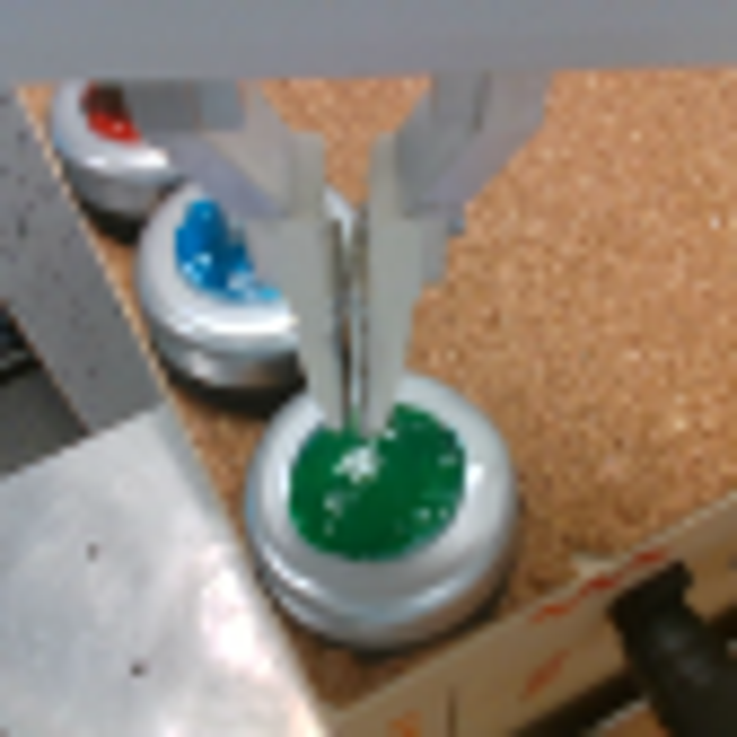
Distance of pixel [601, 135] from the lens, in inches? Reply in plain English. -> The camera sees pixel [601, 135] at a depth of 12.8 in.
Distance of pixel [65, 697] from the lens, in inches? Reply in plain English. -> The camera sees pixel [65, 697] at a depth of 25.8 in.
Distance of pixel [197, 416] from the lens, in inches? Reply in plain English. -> The camera sees pixel [197, 416] at a depth of 10.7 in.
